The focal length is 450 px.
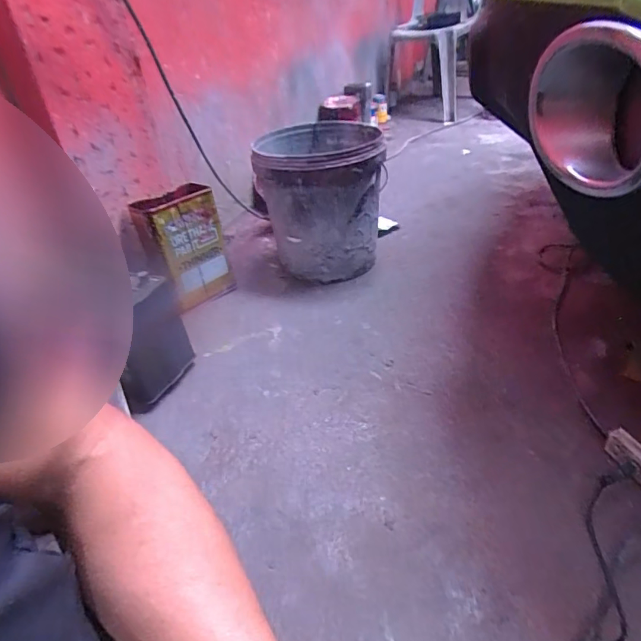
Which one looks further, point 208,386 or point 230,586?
point 208,386

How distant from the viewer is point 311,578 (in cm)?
55.9

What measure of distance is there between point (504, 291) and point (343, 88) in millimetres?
1395

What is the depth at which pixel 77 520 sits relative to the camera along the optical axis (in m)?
0.265

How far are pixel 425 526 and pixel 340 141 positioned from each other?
0.984 meters

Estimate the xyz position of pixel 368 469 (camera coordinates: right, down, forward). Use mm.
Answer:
(73, 228, 684)

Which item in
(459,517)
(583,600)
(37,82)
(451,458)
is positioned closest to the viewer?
(583,600)

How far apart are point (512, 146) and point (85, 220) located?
71.53 inches

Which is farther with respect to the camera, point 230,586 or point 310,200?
point 310,200

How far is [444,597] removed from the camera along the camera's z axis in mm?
523

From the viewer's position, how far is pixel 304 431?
29.94 inches

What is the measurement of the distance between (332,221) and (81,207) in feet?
1.730

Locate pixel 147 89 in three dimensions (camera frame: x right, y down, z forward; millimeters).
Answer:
(-368, -490, 989)

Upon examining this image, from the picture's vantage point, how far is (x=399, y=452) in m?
0.704

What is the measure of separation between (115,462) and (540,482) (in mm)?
583

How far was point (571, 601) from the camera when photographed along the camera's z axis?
19.74 inches

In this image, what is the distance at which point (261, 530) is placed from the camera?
616 mm

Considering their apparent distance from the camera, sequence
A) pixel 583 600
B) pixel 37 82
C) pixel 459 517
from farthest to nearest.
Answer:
pixel 37 82 → pixel 459 517 → pixel 583 600

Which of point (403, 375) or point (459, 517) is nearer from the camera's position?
point (459, 517)

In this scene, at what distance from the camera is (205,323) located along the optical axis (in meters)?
1.010

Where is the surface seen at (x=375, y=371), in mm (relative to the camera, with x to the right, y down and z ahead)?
(106, 99, 864)

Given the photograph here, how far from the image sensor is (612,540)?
1.801 feet

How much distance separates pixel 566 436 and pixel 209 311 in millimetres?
765
